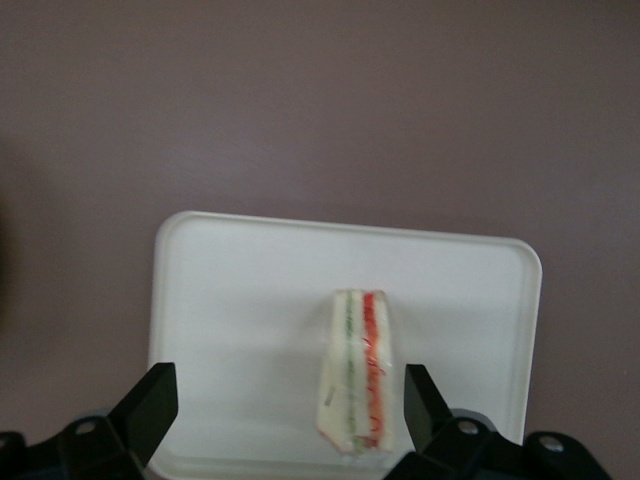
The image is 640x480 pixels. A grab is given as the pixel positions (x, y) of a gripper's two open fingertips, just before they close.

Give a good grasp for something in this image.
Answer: [[316, 364], [400, 368]]

